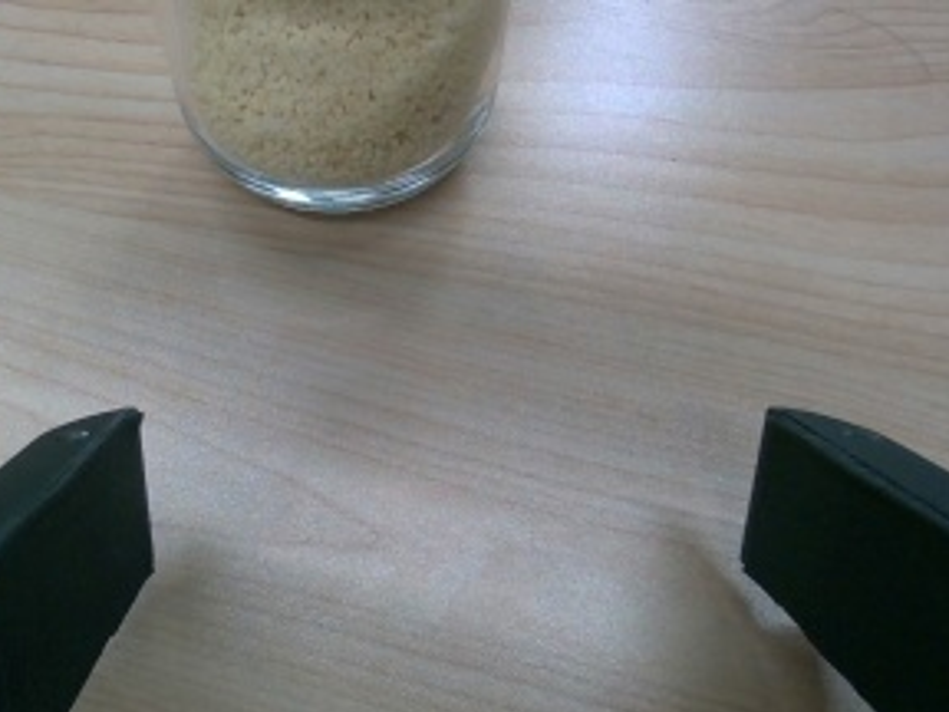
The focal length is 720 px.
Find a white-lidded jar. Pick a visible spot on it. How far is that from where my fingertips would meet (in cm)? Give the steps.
Where the fingertips would meet: at (444, 436), depth ≈ 11.2 cm
White-lidded jar: at (337, 90), depth ≈ 11.1 cm
Forward = object depth - fingertip depth = 11.1 - 11.2 = -0.1 cm
Right of the fingertips ≈ -1.7 cm
Down from the fingertips ≈ -5.4 cm
Distance = √(forward² + right² + down²) = √((-0.1)² + (-1.7)² + (-5.4)²) = 5.7 cm
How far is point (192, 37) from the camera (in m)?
0.116
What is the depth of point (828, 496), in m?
0.077
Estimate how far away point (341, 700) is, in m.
0.096
